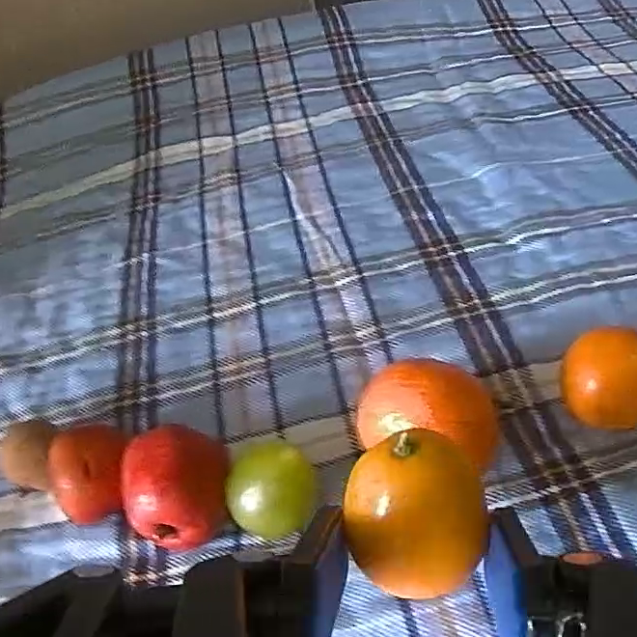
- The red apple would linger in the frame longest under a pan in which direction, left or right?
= left
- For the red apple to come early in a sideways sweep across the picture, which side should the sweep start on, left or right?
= left
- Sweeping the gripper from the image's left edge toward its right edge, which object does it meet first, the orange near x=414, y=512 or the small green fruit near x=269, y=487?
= the small green fruit
